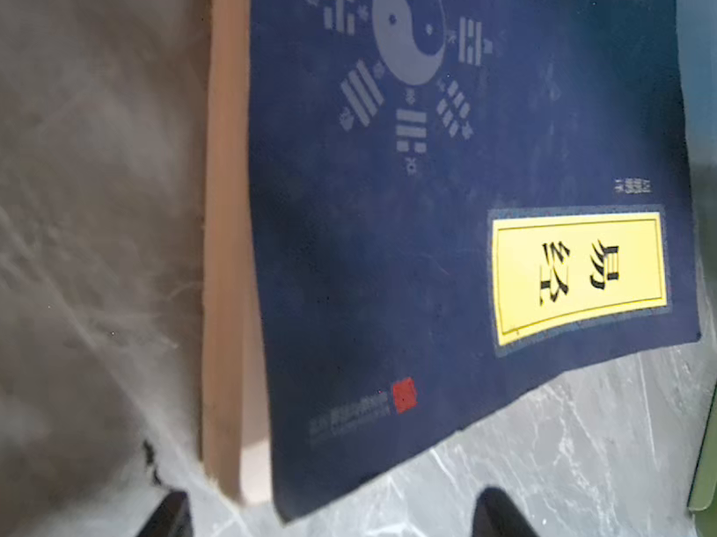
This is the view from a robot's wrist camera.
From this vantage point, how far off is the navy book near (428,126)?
13.4cm.
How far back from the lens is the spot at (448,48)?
13.7cm.
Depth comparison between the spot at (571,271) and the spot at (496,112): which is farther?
The spot at (571,271).
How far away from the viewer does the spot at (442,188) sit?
13.9cm.
